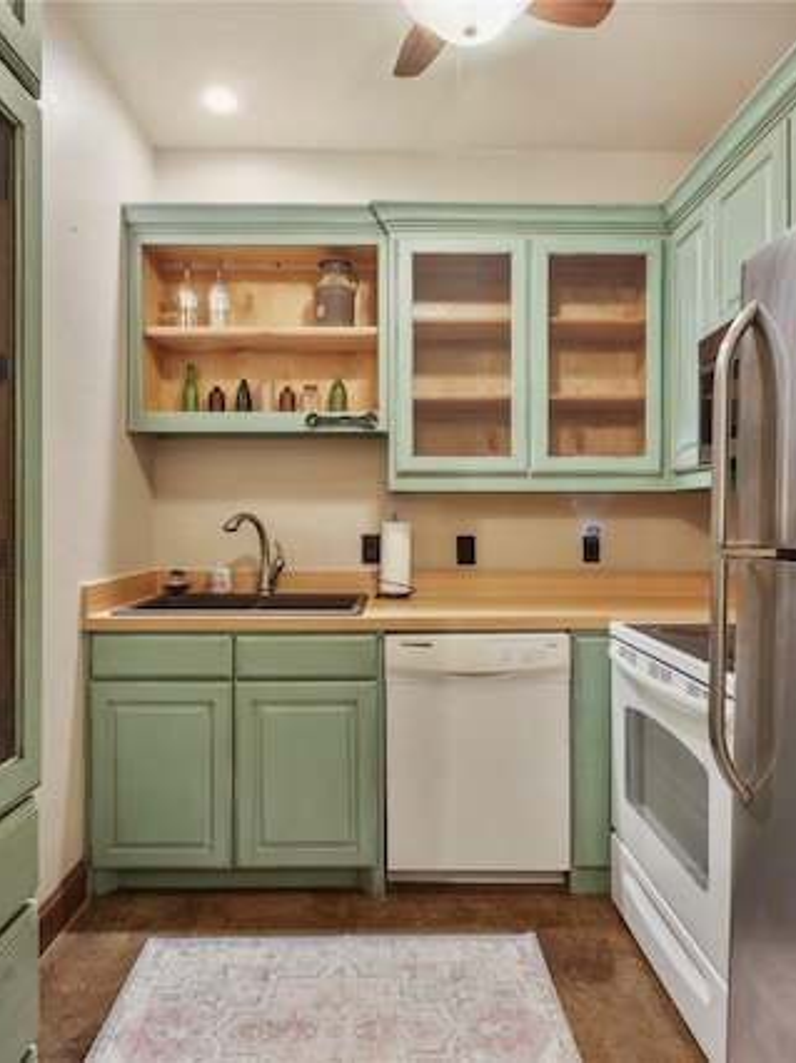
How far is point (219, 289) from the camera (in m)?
2.662
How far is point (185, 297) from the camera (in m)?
2.672
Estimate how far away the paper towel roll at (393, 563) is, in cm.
266.8
